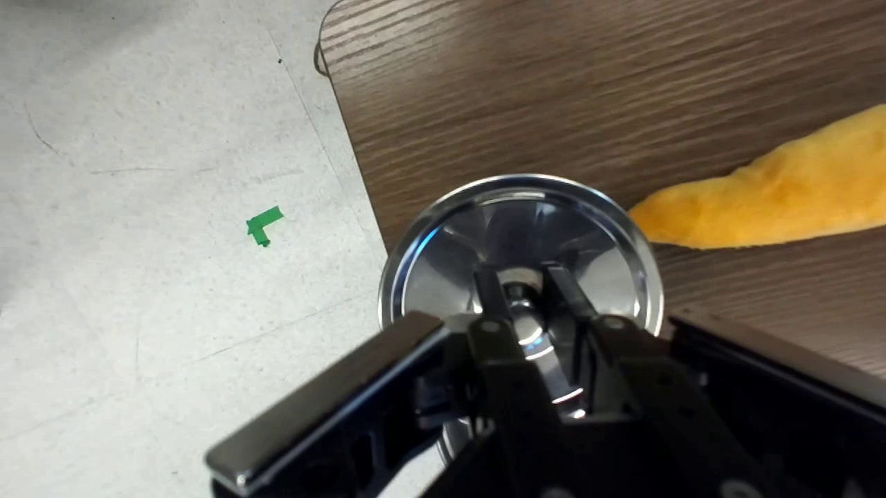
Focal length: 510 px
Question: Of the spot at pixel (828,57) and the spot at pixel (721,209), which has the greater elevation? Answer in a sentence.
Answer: Of the spot at pixel (828,57) and the spot at pixel (721,209), the spot at pixel (721,209) is higher.

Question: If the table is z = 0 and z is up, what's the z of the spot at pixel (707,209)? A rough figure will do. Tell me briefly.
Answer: The spot at pixel (707,209) is 21 mm above the table.

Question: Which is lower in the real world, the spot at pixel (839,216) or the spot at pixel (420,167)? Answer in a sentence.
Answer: Of the spot at pixel (839,216) and the spot at pixel (420,167), the spot at pixel (420,167) is lower.

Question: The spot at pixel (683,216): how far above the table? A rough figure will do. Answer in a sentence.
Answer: Measured up from the table, the spot at pixel (683,216) is at 19 mm.

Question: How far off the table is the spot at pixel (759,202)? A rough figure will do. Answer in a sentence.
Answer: Measured up from the table, the spot at pixel (759,202) is at 26 mm.

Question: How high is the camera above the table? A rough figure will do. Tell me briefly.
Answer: The camera is 206 mm above the table.

